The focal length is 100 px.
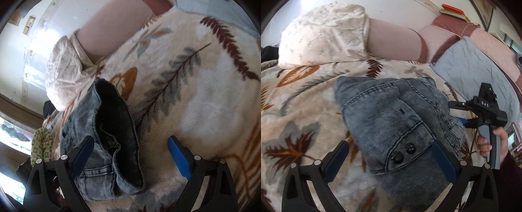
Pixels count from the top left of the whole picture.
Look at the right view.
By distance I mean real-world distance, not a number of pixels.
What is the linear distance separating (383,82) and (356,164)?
5.05 inches

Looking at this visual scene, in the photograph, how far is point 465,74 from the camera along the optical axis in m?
0.417

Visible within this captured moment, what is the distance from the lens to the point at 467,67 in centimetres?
40.4

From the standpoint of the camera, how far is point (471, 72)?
389 millimetres

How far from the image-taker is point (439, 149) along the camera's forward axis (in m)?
0.085

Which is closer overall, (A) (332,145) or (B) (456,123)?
(A) (332,145)

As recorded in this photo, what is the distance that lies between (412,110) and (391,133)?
51 mm

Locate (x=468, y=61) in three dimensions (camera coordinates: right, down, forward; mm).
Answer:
(460, -297, 390)

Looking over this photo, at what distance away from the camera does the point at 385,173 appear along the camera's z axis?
3.70 inches

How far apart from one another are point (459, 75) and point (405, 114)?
20.92 inches

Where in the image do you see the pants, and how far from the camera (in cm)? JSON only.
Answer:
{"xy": [399, 130], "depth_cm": 11.6}

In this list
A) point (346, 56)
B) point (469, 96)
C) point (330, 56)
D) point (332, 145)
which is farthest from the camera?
point (469, 96)

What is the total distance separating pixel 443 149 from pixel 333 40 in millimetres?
389

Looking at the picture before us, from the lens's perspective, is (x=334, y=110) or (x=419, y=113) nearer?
(x=419, y=113)

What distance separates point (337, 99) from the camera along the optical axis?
0.152 metres

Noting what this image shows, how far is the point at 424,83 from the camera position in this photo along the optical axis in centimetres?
19.8

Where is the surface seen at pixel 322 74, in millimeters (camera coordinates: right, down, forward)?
(-194, -110, 228)

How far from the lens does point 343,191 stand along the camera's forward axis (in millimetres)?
90
